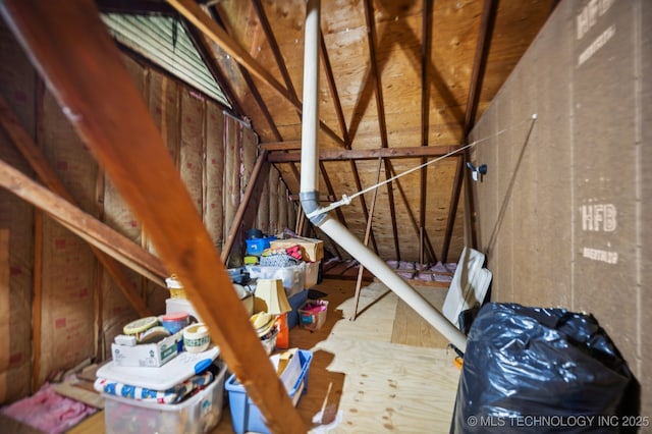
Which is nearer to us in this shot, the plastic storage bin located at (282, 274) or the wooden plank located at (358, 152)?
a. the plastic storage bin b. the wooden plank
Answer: a
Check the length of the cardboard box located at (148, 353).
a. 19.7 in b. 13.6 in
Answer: b
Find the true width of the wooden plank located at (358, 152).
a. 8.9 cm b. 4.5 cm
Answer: a
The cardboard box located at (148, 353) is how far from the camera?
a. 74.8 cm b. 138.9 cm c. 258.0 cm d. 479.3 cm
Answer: b
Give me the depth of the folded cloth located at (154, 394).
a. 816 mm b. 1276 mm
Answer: b
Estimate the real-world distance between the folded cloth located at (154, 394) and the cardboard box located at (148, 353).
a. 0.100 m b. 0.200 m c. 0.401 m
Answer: b
